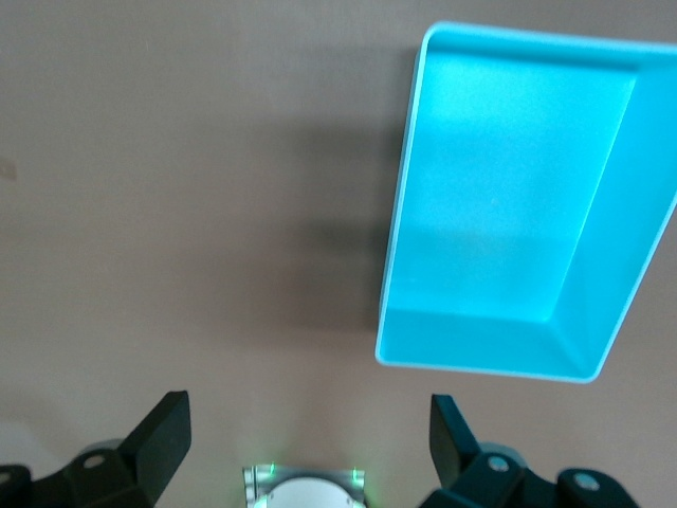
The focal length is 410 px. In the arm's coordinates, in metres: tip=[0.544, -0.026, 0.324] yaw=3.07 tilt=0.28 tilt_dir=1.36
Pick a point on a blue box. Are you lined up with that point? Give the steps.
Blue box: pixel (536, 187)
Spot straight below the gripper: (339, 198)
Error right in the image ≈ 0.221 m
Error up in the image ≈ 0.013 m
Image right, in the arm's axes = (cos(yaw), sin(yaw)) = (cos(3.07), sin(3.07)) = (-0.997, 0.072)
Image up, in the arm's axes = (-sin(yaw), cos(yaw)) = (-0.072, -0.997)
Move = error right · image right + error up · image up = 0.221 · (-0.997, 0.072) + 0.013 · (-0.072, -0.997) = (-0.221, 0.003) m
New position = tip + move = (0.544, -0.026) + (-0.221, 0.003) = (0.323, -0.023) m
Length of the move = √((-0.221)² + 0.003²) = 0.221 m
Lined up (within 0.02 m)? 0.221 ≥ 0.02, so no
